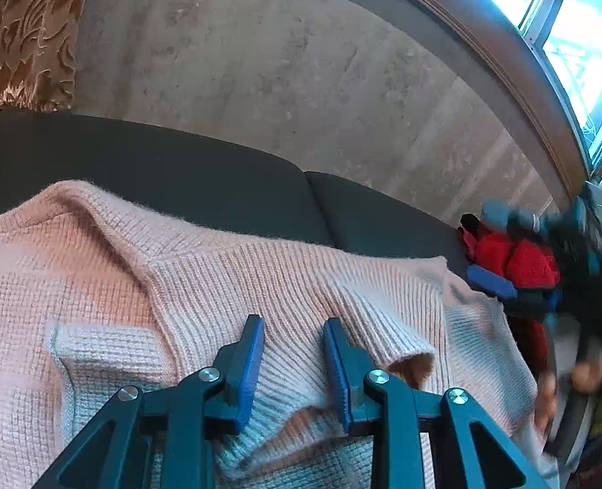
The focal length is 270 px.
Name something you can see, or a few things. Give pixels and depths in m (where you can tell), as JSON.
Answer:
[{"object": "pink sweater", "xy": [79, 280]}, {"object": "dark sofa seat", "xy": [165, 170], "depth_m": 0.205}]

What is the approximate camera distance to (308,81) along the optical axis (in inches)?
13.37

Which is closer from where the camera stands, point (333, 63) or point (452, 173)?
point (333, 63)

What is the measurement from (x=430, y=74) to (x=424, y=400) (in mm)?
458

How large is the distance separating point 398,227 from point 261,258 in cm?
23.3

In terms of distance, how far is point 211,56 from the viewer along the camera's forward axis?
0.284m

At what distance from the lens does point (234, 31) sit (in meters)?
0.264

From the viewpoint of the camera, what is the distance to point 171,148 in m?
0.228

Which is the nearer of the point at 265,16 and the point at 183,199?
the point at 183,199

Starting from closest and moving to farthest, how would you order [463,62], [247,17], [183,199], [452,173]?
1. [183,199]
2. [247,17]
3. [463,62]
4. [452,173]

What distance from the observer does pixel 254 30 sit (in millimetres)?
268

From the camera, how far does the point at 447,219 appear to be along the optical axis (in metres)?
0.592

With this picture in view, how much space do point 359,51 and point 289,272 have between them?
351 millimetres

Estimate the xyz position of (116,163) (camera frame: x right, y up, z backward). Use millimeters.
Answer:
(-157, 70, -185)

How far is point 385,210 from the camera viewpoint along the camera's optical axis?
1.102 feet

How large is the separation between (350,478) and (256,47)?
0.432 metres

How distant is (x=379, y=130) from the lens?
0.415 m

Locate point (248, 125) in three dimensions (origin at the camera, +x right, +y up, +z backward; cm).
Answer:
(-7.8, 18.0, -37.6)
